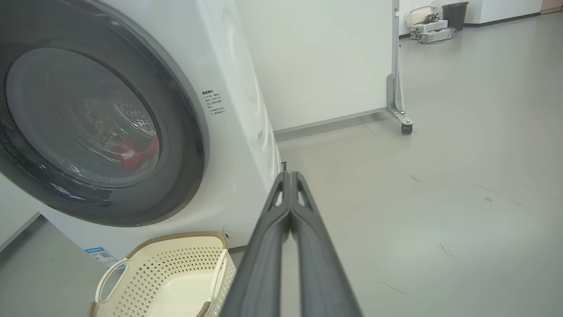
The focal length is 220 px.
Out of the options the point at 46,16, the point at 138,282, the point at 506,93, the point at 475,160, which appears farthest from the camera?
the point at 506,93

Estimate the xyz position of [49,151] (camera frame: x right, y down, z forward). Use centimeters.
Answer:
(-50.4, -5.1, 45.1)

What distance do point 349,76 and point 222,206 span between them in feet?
2.63

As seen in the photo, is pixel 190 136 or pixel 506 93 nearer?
pixel 190 136

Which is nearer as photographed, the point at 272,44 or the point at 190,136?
the point at 190,136

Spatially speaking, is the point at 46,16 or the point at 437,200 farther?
the point at 437,200

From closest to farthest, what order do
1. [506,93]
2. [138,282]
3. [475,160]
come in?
[138,282]
[475,160]
[506,93]

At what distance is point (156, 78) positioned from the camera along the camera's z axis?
1.106ft

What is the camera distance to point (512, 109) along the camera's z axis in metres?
0.88

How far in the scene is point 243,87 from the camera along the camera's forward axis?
483 millimetres

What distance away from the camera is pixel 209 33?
0.34 meters

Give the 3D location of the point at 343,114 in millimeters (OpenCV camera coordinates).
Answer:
(308, -294, 1049)

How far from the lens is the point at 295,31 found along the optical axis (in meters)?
0.85

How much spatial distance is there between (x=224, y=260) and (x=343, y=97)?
2.856 feet

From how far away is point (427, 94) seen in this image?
1217 millimetres

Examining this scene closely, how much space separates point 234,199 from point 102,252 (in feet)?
1.48

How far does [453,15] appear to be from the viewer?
8.291 feet

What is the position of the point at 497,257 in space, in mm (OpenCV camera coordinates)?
(484, 185, 454)

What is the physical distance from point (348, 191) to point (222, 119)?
0.52 meters

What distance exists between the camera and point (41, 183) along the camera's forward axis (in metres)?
0.45

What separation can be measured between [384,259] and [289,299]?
253mm

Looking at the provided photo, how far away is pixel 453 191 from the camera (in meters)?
0.63

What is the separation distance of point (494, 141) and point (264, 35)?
95.7cm
